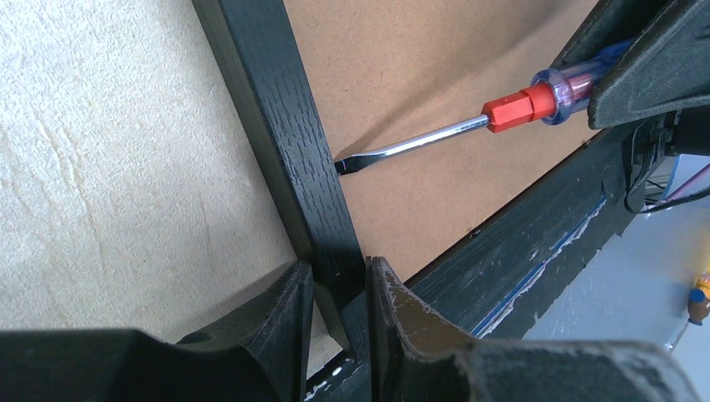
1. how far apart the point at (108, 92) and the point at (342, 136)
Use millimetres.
Approximately 77 mm
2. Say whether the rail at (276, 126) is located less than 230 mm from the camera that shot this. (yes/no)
Yes
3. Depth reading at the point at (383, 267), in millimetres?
Approximately 127 mm
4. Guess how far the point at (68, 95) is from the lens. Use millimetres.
Approximately 99 mm
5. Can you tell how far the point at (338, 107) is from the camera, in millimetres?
Approximately 137 mm
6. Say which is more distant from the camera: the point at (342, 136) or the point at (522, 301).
The point at (522, 301)
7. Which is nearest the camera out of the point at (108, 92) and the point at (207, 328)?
The point at (207, 328)
